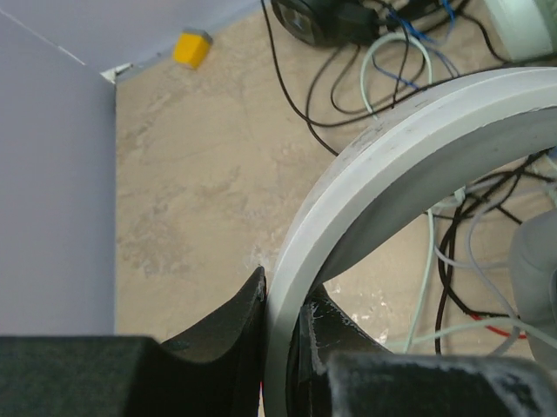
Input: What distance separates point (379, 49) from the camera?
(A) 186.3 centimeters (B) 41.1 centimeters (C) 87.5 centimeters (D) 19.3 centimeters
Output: B
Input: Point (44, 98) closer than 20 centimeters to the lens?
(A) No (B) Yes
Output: A
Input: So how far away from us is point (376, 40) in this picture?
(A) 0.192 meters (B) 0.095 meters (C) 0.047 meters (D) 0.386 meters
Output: D
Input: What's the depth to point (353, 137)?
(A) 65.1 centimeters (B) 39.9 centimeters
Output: B
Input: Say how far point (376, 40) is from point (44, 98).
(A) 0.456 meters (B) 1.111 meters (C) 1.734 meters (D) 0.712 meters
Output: A
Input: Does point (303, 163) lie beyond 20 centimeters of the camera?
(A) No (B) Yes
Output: B
